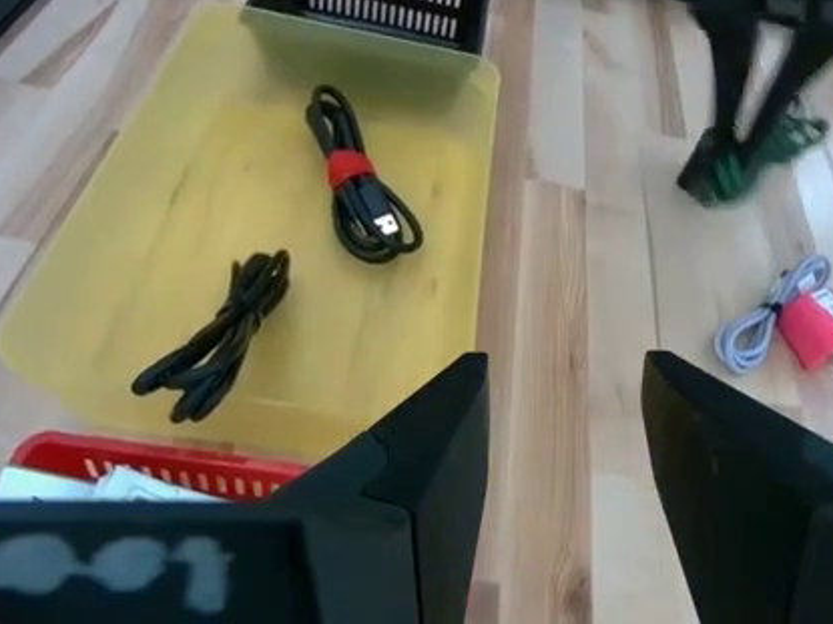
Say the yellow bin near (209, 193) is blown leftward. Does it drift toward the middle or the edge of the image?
the edge
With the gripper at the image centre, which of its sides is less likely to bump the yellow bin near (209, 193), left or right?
right
